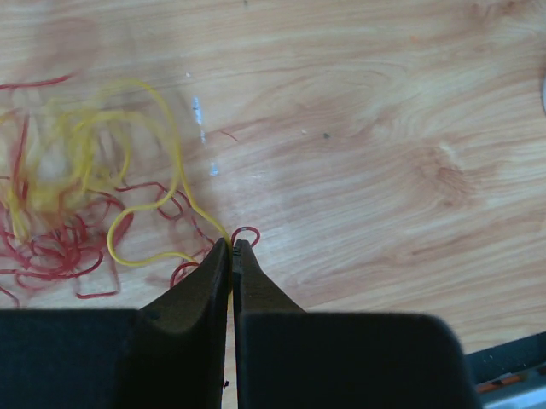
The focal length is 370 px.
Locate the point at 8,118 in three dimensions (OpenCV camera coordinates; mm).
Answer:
(-132, -43, 173)

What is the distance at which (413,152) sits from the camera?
21.6cm

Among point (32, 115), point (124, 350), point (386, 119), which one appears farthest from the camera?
point (386, 119)

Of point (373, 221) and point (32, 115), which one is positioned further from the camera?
point (373, 221)

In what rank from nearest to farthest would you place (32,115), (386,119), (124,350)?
(124,350), (32,115), (386,119)

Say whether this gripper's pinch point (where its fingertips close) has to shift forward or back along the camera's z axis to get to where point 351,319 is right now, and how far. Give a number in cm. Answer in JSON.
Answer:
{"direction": "back", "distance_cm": 11.4}

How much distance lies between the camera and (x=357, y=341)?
0.033m

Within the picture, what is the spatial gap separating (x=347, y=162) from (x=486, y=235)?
3.97 inches

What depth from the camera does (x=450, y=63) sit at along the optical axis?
0.215 metres

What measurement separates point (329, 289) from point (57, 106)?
0.176 m

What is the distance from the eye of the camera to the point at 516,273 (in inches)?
9.38

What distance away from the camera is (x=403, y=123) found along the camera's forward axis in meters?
0.214

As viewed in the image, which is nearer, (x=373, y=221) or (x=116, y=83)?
(x=116, y=83)

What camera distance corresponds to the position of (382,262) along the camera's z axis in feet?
0.721

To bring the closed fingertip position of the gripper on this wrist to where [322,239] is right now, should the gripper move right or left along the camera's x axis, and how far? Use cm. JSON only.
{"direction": "right", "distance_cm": 4.4}

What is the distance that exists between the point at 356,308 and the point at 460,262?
0.071 metres

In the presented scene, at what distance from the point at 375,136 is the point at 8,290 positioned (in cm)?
21.4

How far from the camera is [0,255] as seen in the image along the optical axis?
0.178 m

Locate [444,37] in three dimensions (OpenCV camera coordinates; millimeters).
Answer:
(98, -95, 213)

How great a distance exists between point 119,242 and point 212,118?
82 millimetres

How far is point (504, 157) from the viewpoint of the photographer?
22.8 cm

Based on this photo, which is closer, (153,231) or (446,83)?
(153,231)

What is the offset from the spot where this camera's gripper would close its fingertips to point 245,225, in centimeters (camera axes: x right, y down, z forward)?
(0.0, -0.7, 5.3)

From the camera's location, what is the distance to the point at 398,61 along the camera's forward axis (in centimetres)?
20.9

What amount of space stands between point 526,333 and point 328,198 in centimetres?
16.1

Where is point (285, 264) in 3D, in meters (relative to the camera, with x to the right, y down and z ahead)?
(0.007, 0.034, 0.208)

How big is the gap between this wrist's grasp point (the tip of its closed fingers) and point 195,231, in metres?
0.055
